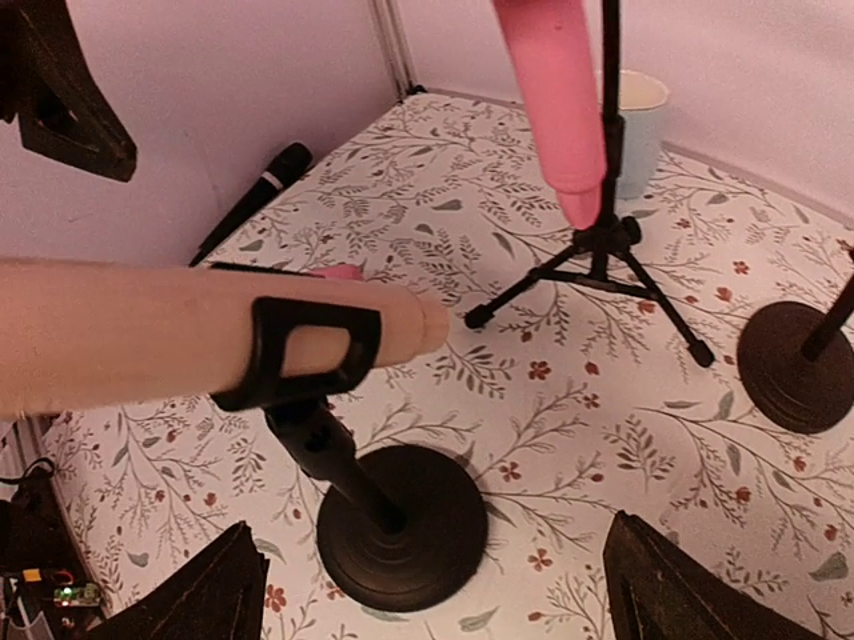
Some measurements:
### Relative to the TCP, is the clip stand near (795, 356) off to the right? (yes/no)
Yes.

### In the camera on the hand, the pink microphone near (547, 39) is how much up or down from the gripper center line in inches?
4.6 inches up.

### the move, not forward, that aims the claw at the tripod near (611, 236) in inches?
4.9 inches right, 0.5 inches up.

### In the direction the gripper is pointing, how far off is the tripod near (611, 236) in inches?
About 8.8 inches.

### Still short of the clip stand near (795, 356) after the jaws advance 4 inches straight ahead? (yes/no)
Yes.

